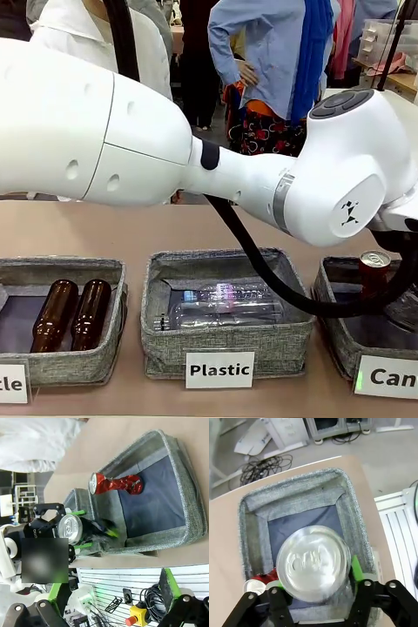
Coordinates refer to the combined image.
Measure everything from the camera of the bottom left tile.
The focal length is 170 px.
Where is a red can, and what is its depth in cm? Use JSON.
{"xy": [116, 483], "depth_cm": 38.7}
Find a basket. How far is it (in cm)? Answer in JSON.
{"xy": [184, 475], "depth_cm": 27.0}
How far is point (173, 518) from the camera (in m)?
0.360
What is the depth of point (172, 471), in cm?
34.3
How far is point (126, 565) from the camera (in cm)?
52.3
